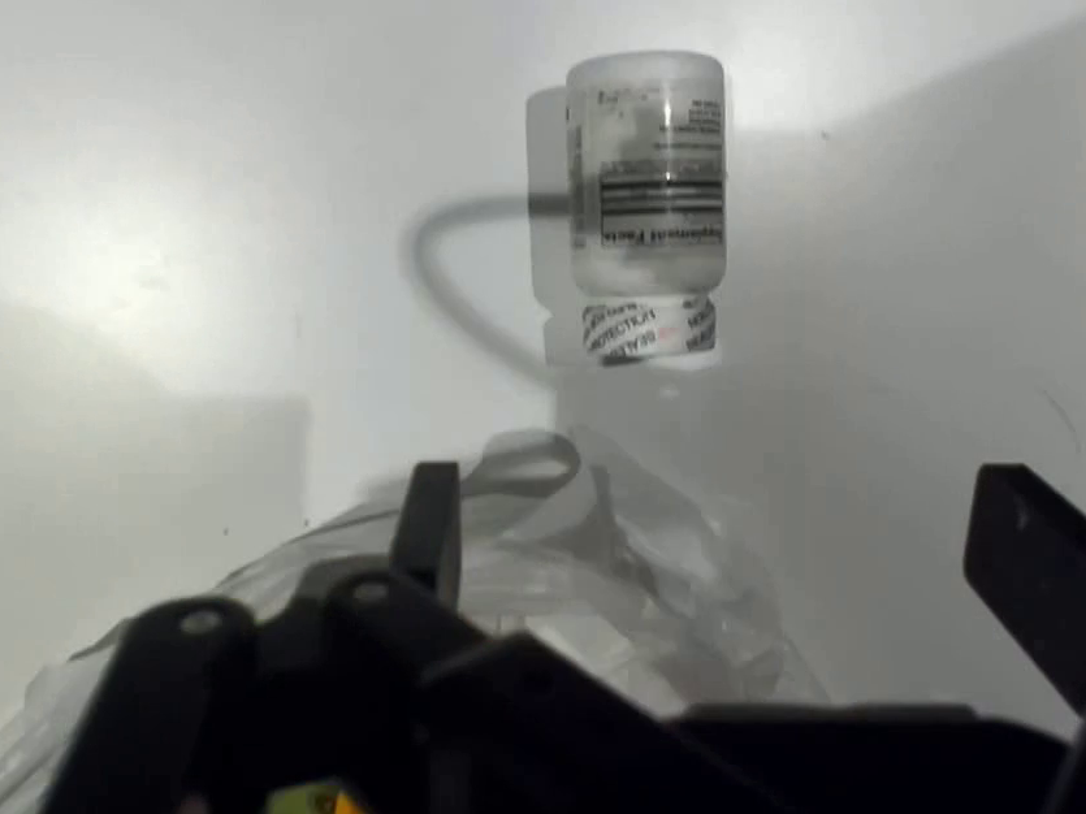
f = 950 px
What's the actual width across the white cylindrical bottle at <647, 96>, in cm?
4.4 centimetres.
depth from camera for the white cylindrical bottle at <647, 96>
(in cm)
26.3 centimetres.
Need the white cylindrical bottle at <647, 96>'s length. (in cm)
8.6 centimetres.
